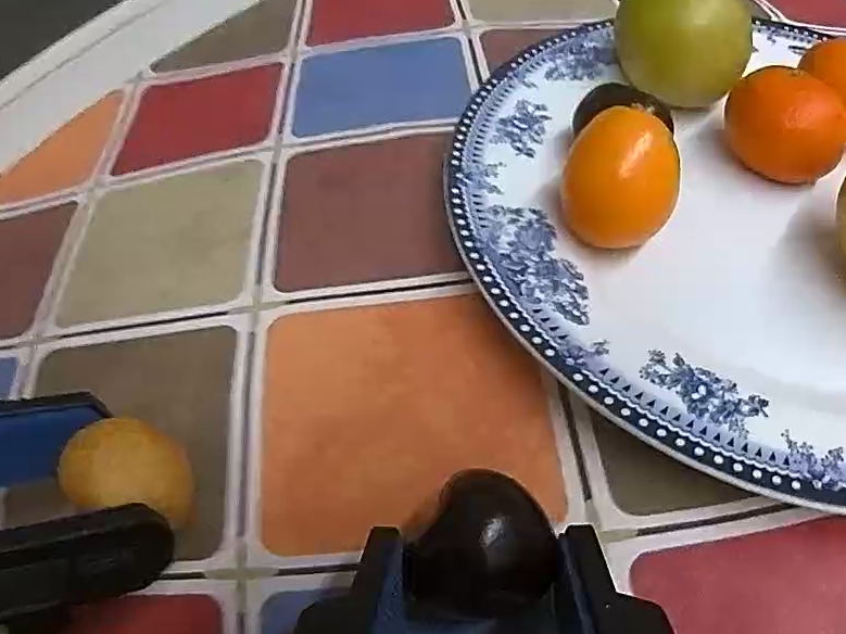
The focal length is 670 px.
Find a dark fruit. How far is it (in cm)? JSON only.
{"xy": [484, 552], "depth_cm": 10.6}
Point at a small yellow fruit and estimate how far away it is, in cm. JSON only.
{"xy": [117, 459], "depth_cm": 10.8}
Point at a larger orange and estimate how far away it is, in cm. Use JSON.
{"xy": [786, 126], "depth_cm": 17.5}
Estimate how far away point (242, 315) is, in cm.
17.5
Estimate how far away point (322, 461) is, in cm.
14.8
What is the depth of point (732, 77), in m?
0.196
